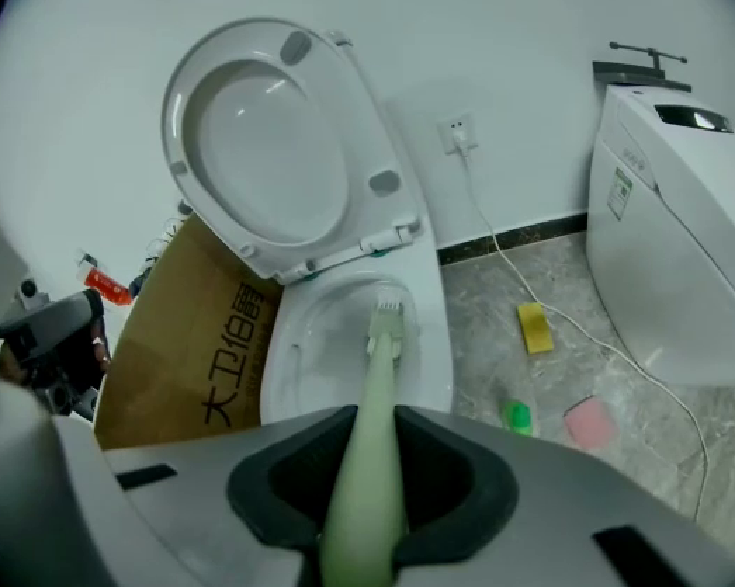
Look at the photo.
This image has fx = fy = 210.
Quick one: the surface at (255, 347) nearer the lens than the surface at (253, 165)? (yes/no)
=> No.
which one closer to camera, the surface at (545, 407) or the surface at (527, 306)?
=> For the surface at (545, 407) versus the surface at (527, 306), closer to the camera is the surface at (545, 407).
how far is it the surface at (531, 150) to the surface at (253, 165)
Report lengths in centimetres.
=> The distance of the surface at (531, 150) from the surface at (253, 165) is about 63.5 cm.
